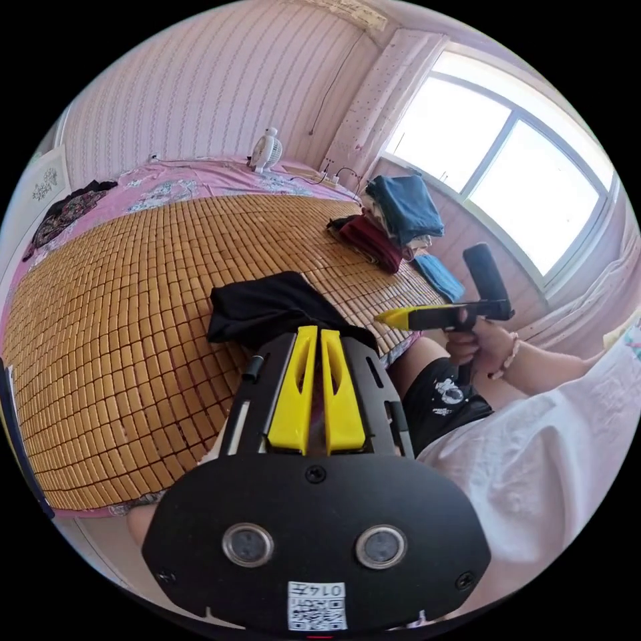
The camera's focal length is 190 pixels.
the spot at 219,360 z-depth (centimetres): 31.5
depth to the spot at 368,300 (centimetres): 56.4
true distance the spot at 177,316 to the spot at 368,300 (centimetres): 50.8
estimated depth of the spot at 218,372 (centimetres): 30.3
